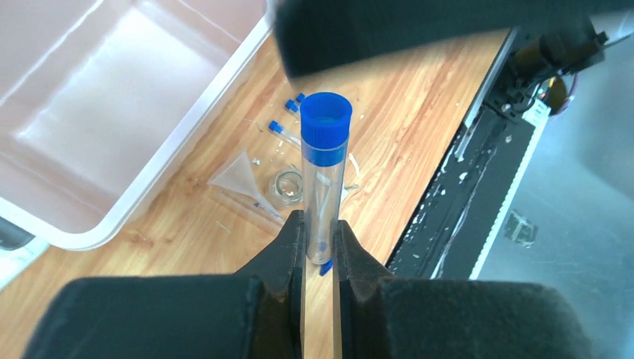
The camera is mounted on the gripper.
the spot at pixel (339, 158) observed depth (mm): 86
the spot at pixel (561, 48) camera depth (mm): 450
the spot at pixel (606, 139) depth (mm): 571
